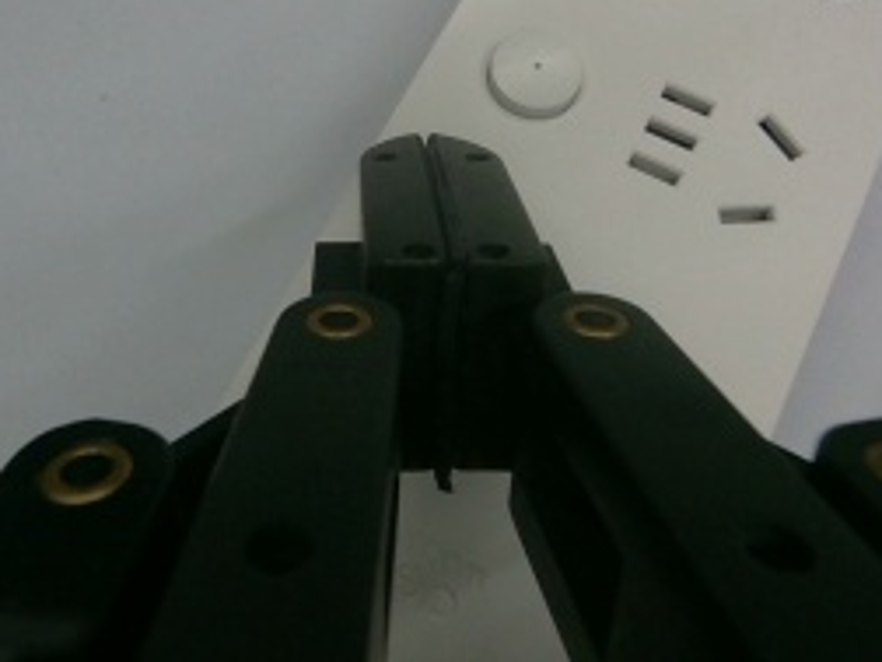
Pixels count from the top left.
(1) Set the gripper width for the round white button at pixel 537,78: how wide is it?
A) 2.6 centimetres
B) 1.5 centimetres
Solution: B
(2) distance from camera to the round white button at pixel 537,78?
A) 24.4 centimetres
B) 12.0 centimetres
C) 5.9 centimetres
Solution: B
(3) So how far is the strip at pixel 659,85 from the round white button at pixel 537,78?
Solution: 1.9 centimetres
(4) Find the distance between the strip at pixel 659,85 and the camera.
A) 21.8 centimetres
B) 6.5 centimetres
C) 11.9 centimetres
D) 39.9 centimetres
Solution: C
